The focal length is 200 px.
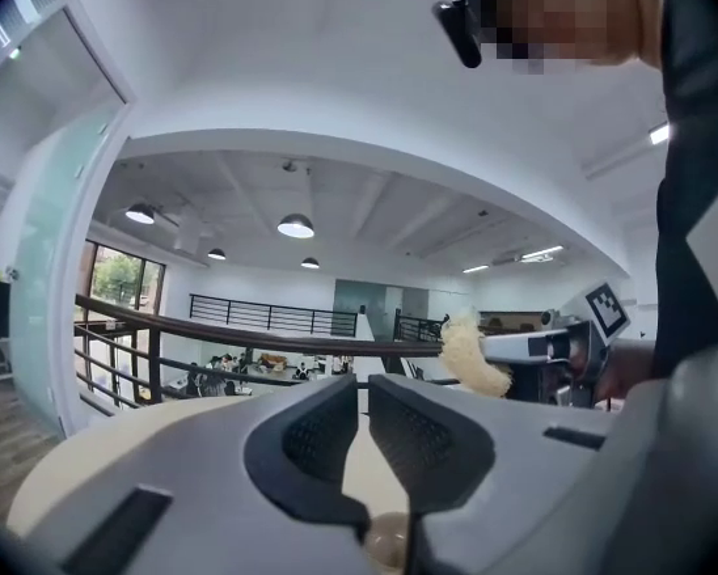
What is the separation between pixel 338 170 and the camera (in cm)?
342.7

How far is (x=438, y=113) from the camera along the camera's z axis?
1.24m

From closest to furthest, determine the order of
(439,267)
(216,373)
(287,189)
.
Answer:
(216,373), (287,189), (439,267)

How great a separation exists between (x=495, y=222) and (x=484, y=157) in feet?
12.93

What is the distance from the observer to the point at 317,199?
4436 millimetres

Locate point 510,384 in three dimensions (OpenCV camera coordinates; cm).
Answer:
(16.3, 10.7, 17.1)

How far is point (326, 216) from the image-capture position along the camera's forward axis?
5.26m

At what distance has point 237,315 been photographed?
6.25m

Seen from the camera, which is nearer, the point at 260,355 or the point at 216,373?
the point at 216,373

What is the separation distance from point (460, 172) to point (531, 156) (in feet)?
4.58

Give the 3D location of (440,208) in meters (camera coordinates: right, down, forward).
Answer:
(1.879, -1.802, 4.127)

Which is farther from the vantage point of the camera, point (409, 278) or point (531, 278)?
point (409, 278)

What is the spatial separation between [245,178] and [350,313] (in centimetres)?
524.8

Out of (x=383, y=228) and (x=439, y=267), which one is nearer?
(x=383, y=228)

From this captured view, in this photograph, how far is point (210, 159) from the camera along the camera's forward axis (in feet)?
8.46

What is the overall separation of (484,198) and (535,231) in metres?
4.84

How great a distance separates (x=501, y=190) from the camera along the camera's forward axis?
4.103ft

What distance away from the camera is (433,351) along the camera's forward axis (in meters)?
1.07

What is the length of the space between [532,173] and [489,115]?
76.7 cm

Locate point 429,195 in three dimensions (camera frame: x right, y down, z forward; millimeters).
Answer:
(1528, -2001, 3909)

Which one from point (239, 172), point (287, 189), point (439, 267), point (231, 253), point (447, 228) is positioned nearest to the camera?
point (239, 172)

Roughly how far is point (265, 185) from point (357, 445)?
14.974 feet

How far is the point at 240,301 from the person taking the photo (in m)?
6.20
